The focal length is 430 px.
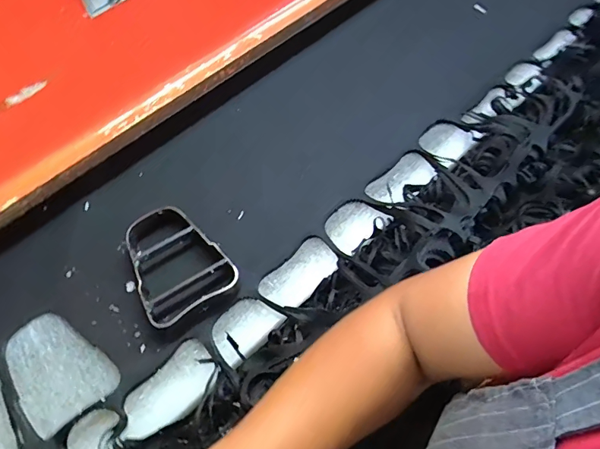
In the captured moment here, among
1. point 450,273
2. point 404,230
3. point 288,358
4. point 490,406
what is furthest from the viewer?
point 404,230

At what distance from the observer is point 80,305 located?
491 millimetres

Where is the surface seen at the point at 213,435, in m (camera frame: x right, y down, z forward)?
(-0.085, 0.209, 0.426)

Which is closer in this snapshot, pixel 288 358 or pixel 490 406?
pixel 490 406

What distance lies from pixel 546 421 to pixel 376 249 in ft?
1.001

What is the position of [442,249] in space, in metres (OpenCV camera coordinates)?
(0.155, 0.028, 0.470)

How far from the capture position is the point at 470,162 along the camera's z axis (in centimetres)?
53.8

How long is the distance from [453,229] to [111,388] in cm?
40.5

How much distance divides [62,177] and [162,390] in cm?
27.3

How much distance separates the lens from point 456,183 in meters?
0.525

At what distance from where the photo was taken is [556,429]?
21.0 cm

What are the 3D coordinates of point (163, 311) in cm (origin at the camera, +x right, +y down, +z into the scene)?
(-15.3, 9.8, 48.5)

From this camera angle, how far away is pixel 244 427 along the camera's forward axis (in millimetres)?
327

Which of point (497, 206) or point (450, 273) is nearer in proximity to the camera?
point (450, 273)

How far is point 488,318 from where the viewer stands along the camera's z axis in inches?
10.78

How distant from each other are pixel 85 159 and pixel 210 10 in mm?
294

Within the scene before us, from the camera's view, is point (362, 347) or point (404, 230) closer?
point (362, 347)

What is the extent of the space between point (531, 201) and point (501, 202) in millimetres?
46

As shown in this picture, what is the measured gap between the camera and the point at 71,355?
0.472 m

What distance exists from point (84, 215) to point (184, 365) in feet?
0.764

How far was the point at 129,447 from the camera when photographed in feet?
1.339

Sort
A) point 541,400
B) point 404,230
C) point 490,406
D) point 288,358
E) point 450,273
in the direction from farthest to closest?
point 404,230
point 288,358
point 450,273
point 490,406
point 541,400

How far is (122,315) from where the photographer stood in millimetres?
485
